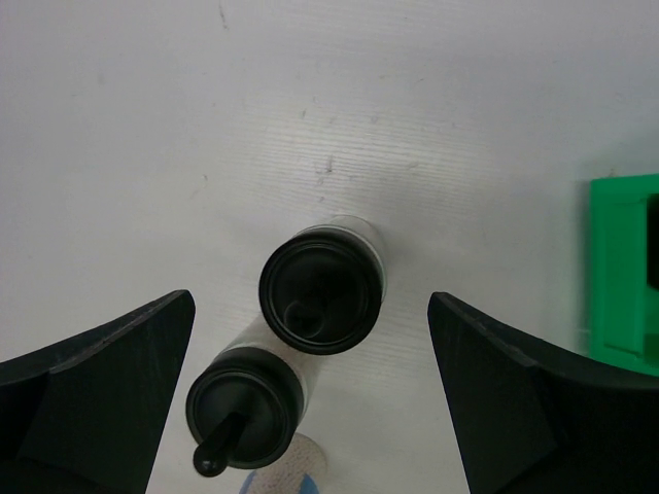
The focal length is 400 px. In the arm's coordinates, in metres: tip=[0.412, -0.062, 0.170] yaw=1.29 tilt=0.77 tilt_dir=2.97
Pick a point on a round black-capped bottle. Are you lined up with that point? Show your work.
Round black-capped bottle: pixel (323, 280)
Where the gripper would land if it went straight down: (323, 279)
Error right in the picture ≈ 0.000 m
Error up in the picture ≈ 0.000 m
Picture right, in the arm's axes = (cos(yaw), sin(yaw)) = (cos(1.29), sin(1.29)) = (0.277, 0.961)
Picture up, in the arm's axes = (-sin(yaw), cos(yaw)) = (-0.961, 0.277)
Move = error right × picture right + error up × picture up = 0.000 × (0.277, 0.961) + 0.000 × (-0.961, 0.277) = (0.000, 0.000) m
Goal = tip + move = (0.412, -0.062) + (0.000, 0.000) = (0.412, -0.062) m
Length of the move = √(0.000² + 0.000²) = 0.000 m
Lined up (within 0.02 m)? 0.000 < 0.02, so yes
